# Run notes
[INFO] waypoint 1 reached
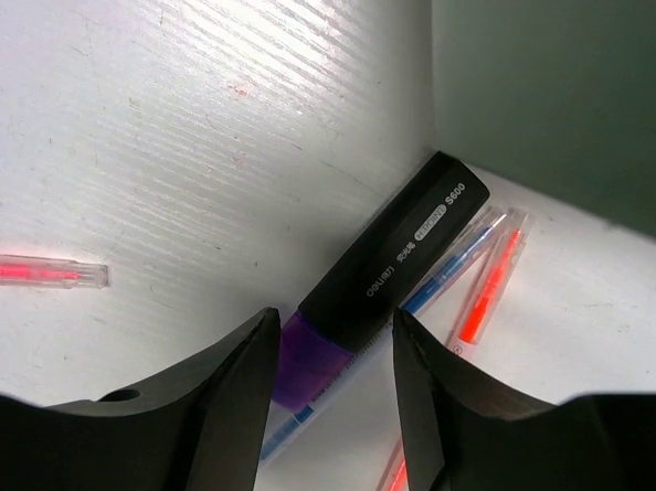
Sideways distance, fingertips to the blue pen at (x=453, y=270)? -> It comes to 1.7 inches to the right.
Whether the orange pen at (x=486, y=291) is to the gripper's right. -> yes
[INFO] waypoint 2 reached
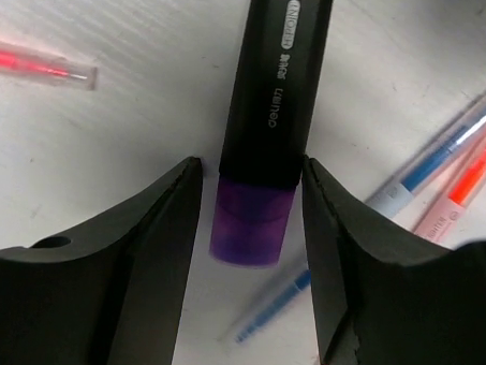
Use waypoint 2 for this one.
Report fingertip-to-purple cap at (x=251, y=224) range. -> Estimated at 0.8 inches.
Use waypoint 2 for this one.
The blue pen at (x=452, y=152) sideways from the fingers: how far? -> 2.9 inches to the right, approximately.
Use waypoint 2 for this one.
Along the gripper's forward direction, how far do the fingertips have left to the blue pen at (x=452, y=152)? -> It's 0.3 inches.
